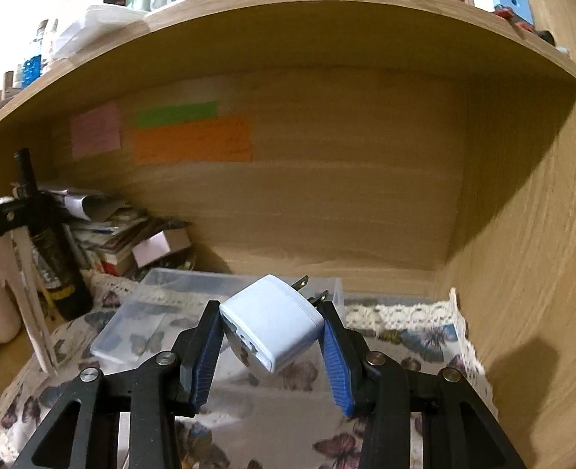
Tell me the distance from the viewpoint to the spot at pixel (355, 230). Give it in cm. 38.2 centimetres.
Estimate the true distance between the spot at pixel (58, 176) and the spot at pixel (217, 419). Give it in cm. 58.1 centimetres.
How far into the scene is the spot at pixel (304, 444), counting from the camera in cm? 19.0 centimetres.
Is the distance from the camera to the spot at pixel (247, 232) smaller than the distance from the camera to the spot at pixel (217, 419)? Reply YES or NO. NO.
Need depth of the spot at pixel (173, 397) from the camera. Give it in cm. 5.7 centimetres.
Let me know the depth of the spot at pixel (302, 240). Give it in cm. 40.1 centimetres.
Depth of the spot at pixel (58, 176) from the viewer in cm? 40.6 centimetres.
